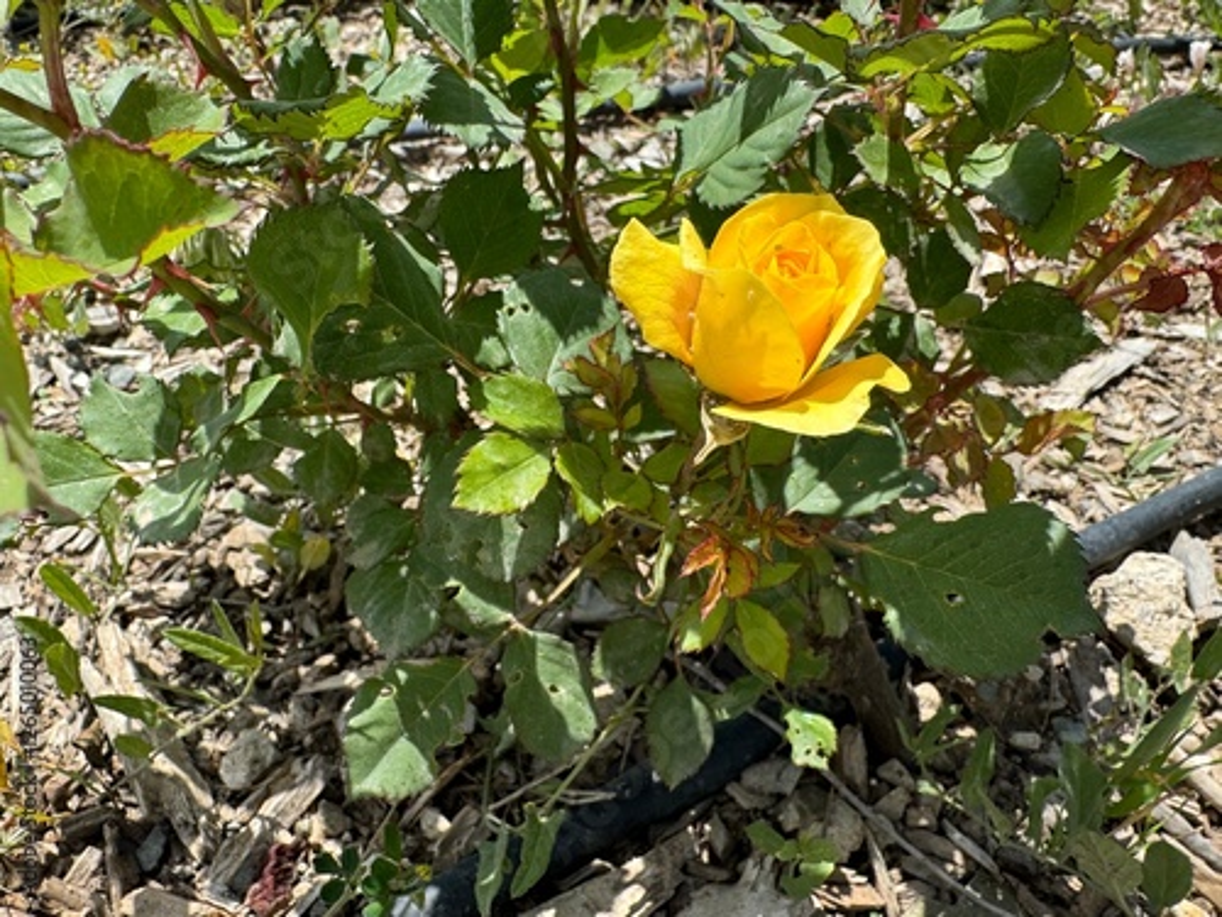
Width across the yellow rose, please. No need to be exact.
7 cm
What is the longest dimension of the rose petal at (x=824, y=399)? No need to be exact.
4 cm
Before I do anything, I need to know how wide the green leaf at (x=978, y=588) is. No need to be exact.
4 cm
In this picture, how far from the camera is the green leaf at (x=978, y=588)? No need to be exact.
48 cm
